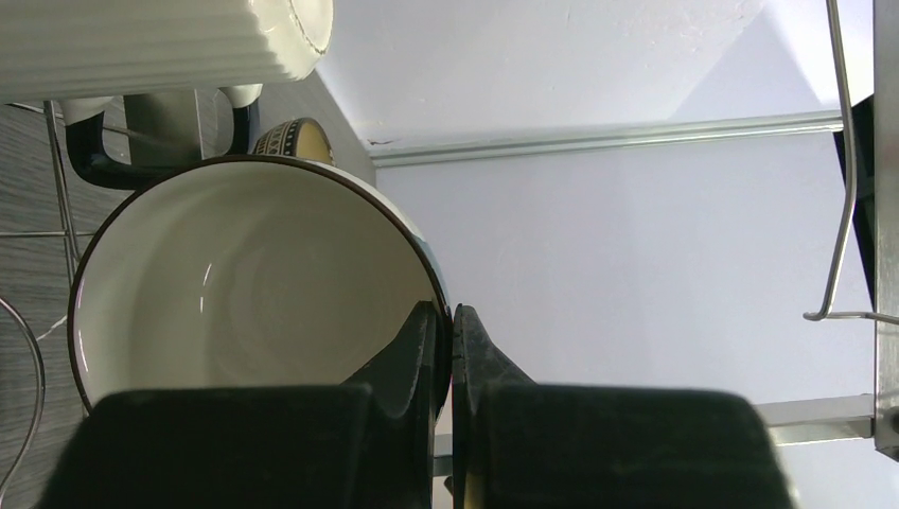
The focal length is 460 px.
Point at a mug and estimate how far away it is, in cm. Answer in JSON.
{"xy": [257, 273], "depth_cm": 16.8}
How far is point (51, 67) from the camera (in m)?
0.106
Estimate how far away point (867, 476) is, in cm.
79.9
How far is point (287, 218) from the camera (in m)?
0.159
